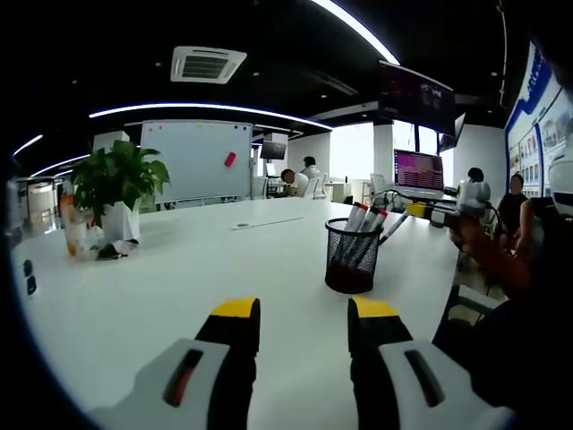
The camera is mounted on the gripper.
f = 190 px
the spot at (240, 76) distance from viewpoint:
2636 millimetres
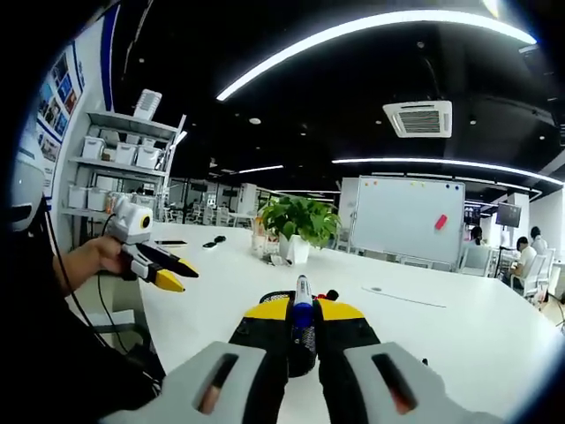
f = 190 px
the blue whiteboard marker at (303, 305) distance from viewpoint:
104 millimetres
